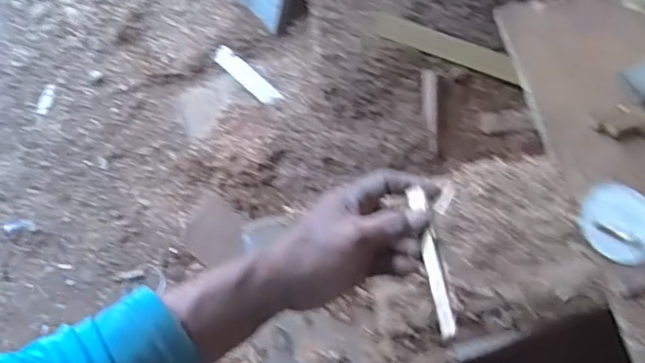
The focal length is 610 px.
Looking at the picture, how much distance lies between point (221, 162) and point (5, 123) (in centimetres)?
58.3

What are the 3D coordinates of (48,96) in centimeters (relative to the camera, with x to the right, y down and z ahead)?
(-69.3, -21.6, 155.3)

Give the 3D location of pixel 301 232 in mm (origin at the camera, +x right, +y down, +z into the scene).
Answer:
(-15, 38, 453)

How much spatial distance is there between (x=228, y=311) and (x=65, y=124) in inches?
49.52

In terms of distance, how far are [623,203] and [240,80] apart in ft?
3.187

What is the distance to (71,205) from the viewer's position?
1.456 meters

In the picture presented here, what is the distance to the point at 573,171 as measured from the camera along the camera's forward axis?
752mm

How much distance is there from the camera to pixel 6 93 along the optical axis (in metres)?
1.557

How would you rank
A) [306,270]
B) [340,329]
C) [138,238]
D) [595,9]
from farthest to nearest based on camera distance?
[138,238] → [595,9] → [340,329] → [306,270]

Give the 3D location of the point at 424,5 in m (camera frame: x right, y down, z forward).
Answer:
(0.208, -0.360, 1.239)

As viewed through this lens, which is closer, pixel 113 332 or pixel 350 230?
pixel 113 332

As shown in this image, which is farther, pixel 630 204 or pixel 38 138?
pixel 38 138

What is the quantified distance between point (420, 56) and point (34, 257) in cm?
99.0

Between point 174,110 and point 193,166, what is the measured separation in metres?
0.156

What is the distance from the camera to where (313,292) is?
18.03 inches

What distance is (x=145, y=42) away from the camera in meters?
1.573

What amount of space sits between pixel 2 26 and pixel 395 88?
3.578 ft

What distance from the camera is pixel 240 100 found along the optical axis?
1467 millimetres

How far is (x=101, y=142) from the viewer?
4.932 feet

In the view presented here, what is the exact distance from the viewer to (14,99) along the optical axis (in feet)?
5.095

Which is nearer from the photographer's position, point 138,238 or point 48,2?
point 138,238

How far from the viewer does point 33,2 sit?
164.3cm

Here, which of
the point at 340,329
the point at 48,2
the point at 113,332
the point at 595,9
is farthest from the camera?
the point at 48,2
